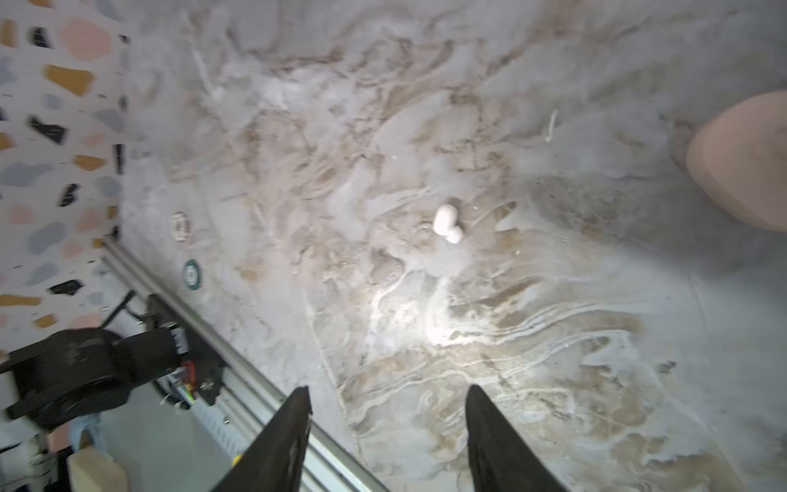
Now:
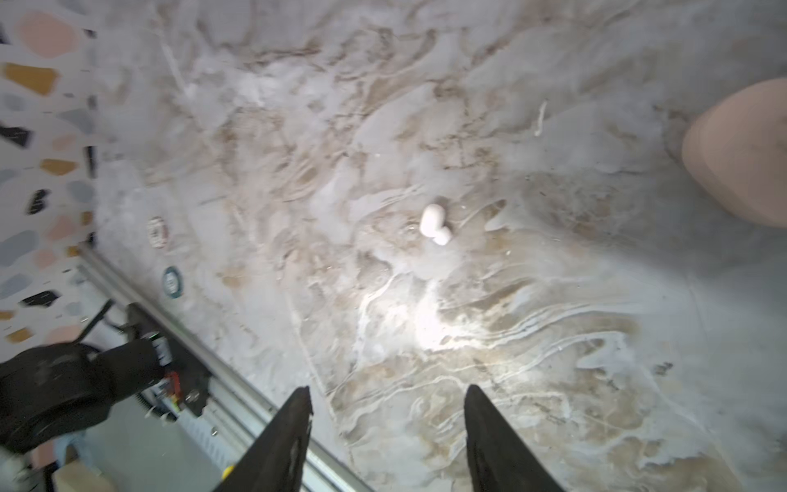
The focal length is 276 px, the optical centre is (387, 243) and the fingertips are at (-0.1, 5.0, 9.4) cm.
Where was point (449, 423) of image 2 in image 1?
[456, 416]
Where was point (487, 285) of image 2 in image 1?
[497, 283]
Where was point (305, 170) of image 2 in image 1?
[324, 170]
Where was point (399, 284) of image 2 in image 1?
[411, 280]
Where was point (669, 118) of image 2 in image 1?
[675, 127]
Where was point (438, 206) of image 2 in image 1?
[451, 206]
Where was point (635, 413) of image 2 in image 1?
[639, 410]
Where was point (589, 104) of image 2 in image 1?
[598, 113]
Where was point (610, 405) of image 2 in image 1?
[614, 402]
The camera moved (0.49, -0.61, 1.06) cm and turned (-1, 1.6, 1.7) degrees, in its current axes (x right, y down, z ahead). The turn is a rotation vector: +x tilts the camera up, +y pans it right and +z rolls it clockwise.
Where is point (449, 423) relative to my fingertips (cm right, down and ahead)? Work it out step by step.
Same point in image 1: (456, 416)
Lens distortion: small
With the camera's turn undone = (456, 416) rotated by (1, -1.6, -1.7) degrees = (452, 406)
Disparity in y = 406 - 423 = -17 px
Pixels from centre = 406 - 243 = 163 px
Depth = (focal length * move down - pixels from centre * move ahead) / disparity = (276 * (-0.61) - 163 * 1.06) / (-17) = (-168.36 - 172.78) / (-17) = -341.14 / (-17) = 20.1 cm
Right of the camera ~ 4.5 cm
Down from the camera ~ 12.3 cm
Offset = (right, down, depth) - fingertips = (4.5, 12.3, 20.1) - (-0.1, 5.0, 9.4) = (4.6, 7.3, 10.7) cm
Between the fingers? no
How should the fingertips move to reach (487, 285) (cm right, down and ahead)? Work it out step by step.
Same point in image 1: (497, 283)
Lens distortion: small, but non-square pixels can throw off triangulation
Estimated depth ~ 18.6 cm
Right of the camera = (x - centre x) * depth / focal length = (487 - 387) * 18.6 / 276 = 6.7 cm
Down from the camera = (y - centre y) * depth / focal length = (285 - 243) * 18.6 / 276 = 2.8 cm
Offset = (right, down, depth) - fingertips = (6.7, 2.8, 18.6) - (-0.1, 5.0, 9.4) = (6.8, -2.2, 9.2) cm
Between the fingers? no
